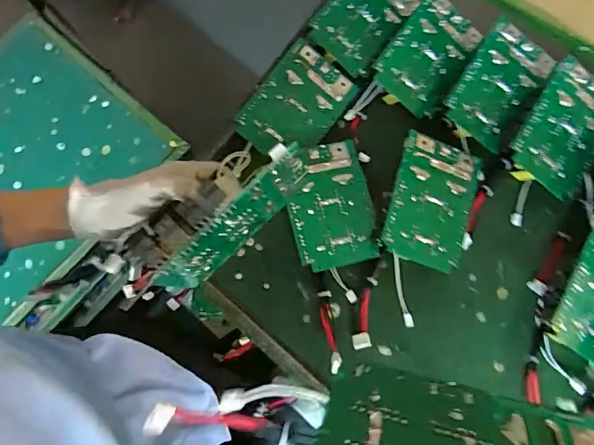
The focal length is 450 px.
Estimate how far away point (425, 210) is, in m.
0.582
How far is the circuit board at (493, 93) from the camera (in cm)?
62.0
